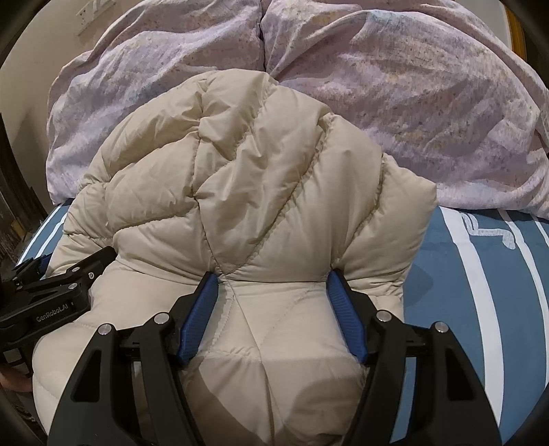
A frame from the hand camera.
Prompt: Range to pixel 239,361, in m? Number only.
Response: 0.073

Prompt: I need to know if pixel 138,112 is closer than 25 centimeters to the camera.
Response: Yes.

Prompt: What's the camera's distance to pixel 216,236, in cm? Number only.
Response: 10.0

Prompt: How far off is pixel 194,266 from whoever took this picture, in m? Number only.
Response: 0.109

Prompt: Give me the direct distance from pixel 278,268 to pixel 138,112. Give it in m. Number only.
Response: 0.148

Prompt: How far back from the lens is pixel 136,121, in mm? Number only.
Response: 113

